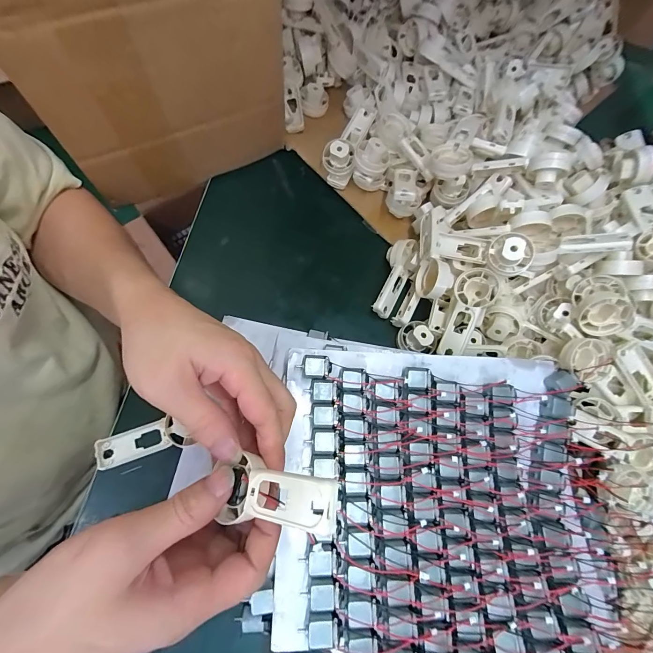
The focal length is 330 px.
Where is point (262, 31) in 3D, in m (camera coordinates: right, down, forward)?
(-0.055, -0.254, 0.285)

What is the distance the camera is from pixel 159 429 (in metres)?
0.290

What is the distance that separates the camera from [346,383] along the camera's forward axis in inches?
10.77

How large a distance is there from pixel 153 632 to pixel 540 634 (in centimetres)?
24.4

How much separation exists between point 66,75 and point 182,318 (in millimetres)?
209

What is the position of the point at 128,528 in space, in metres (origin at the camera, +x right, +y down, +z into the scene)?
(-0.099, 0.100, 0.164)

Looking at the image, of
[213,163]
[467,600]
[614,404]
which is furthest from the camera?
[213,163]

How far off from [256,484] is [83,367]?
0.227 metres

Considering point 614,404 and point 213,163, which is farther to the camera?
point 213,163

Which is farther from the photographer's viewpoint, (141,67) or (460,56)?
(460,56)

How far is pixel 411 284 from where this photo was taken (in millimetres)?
371

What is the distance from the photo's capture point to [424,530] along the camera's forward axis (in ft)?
0.796

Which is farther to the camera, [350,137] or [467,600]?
[350,137]

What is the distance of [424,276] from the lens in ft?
1.117

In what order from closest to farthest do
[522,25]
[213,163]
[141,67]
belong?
[141,67]
[213,163]
[522,25]

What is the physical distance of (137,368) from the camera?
7.68 inches

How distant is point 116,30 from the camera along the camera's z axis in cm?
23.4

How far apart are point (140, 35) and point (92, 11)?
3.0 cm

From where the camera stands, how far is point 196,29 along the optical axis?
0.841 ft

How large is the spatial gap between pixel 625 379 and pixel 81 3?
50.6 cm

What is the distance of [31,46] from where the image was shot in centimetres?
22.1

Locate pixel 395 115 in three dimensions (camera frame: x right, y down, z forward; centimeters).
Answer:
(8.2, -25.2, 39.5)

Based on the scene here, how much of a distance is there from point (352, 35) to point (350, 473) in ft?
1.703
